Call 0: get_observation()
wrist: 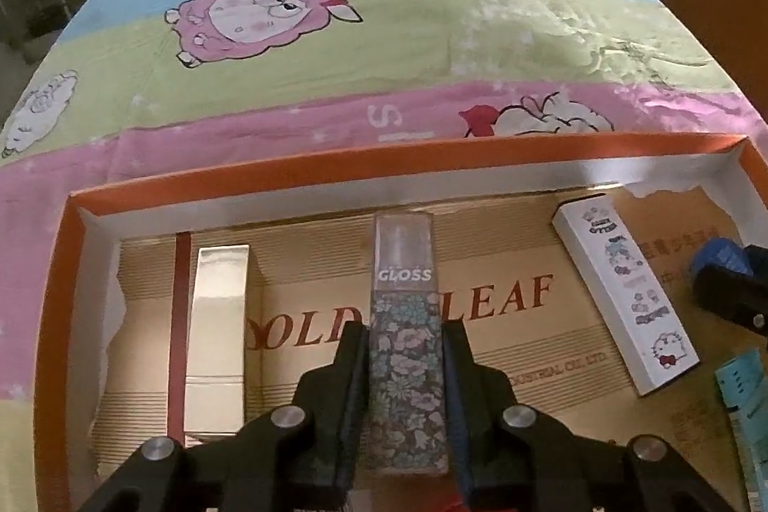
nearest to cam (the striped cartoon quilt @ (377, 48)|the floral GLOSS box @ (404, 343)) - the floral GLOSS box
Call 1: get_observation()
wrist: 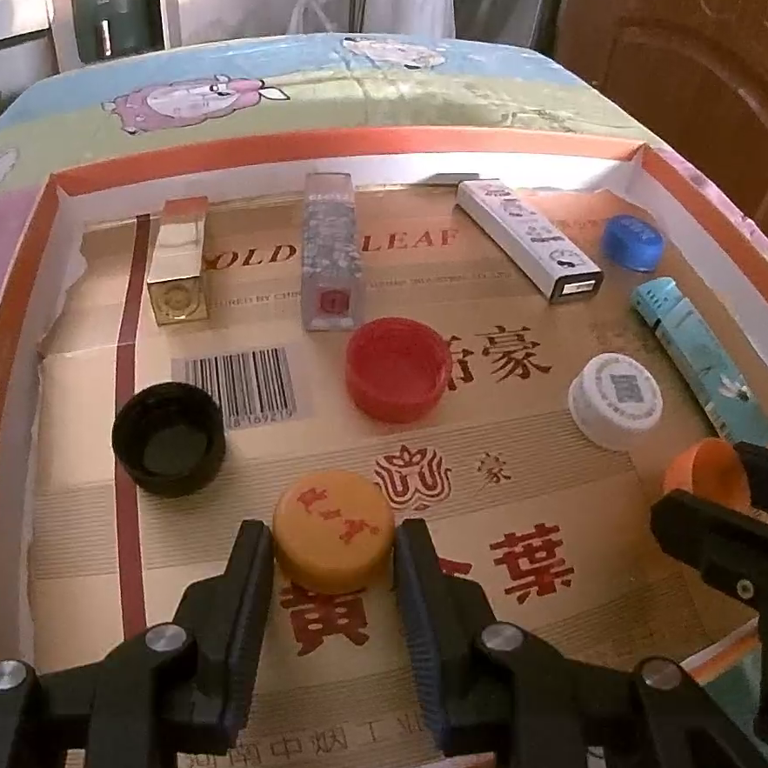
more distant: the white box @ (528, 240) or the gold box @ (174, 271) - the white box
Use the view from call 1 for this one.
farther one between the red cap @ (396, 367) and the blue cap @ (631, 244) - the blue cap
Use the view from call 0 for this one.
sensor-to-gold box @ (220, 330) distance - 110 millimetres
